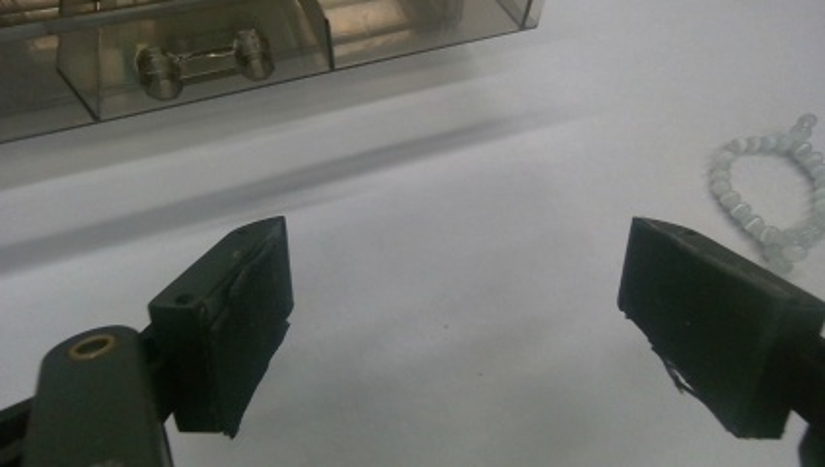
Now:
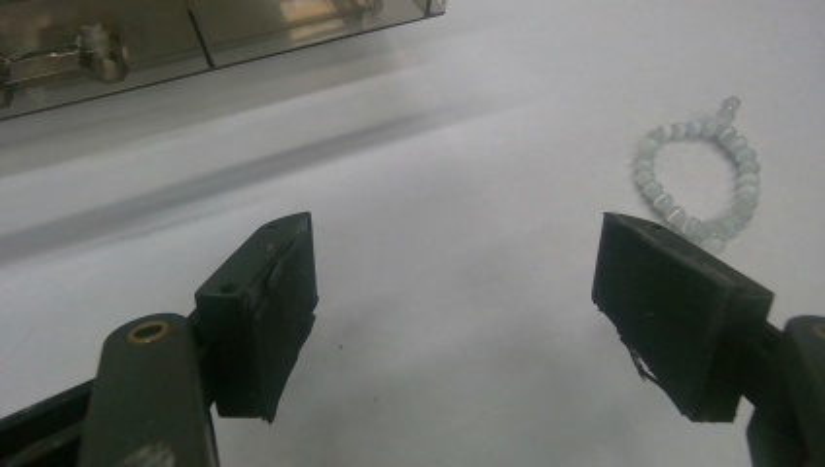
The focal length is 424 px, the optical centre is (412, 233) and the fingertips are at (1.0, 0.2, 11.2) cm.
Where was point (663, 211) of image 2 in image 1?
[740, 219]
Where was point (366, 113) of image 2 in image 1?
[455, 116]
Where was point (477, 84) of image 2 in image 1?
[558, 92]
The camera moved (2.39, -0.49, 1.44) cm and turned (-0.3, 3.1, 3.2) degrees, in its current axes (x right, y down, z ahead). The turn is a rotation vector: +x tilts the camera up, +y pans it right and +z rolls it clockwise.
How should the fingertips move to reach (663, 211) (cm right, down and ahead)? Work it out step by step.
Same point in image 1: (740, 219)
Lens distortion: small
With the camera's turn undone = (740, 219) rotated by (0.3, -3.1, -3.2) degrees = (704, 200)
Parallax in x = 704 - 663 = 41 px
Pixels from centre = 704 - 412 = 292 px
Depth = (focal length × move right - pixels from centre × move ahead) / parallax = (424 × 2.39 - 292 × 1.44) / 41 = (1013.36 - 420.48) / 41 = 592.88 / 41 = 14.5 cm
Right of the camera = (x - centre x) × depth / focal length = (663 - 412) × 14.5 / 424 = 8.6 cm
Down from the camera = (y - centre y) × depth / focal length = (211 - 233) × 14.5 / 424 = -0.8 cm
Offset = (right, down, depth) - fingertips = (8.6, -0.8, 14.5) - (1.0, 0.2, 11.2) = (7.6, -1.0, 3.3) cm
Between the fingers? no
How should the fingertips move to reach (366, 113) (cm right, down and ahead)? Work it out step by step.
Same point in image 1: (455, 116)
Lens distortion: small
With the camera's turn undone = (455, 116) rotated by (0.3, -3.1, -3.2) degrees = (425, 112)
Parallax in x = 425 - 366 = 59 px
Pixels from centre = 425 - 412 = 13 px
Depth = (focal length × move right - pixels from centre × move ahead) / parallax = (424 × 2.39 - 13 × 1.44) / 59 = (1013.36 - 18.72) / 59 = 994.64 / 59 = 16.9 cm
Right of the camera = (x - centre x) × depth / focal length = (366 - 412) × 16.9 / 424 = -1.8 cm
Down from the camera = (y - centre y) × depth / focal length = (113 - 233) × 16.9 / 424 = -4.8 cm
Offset = (right, down, depth) - fingertips = (-1.8, -4.8, 16.9) - (1.0, 0.2, 11.2) = (-2.8, -5.0, 5.7) cm
Between the fingers? no
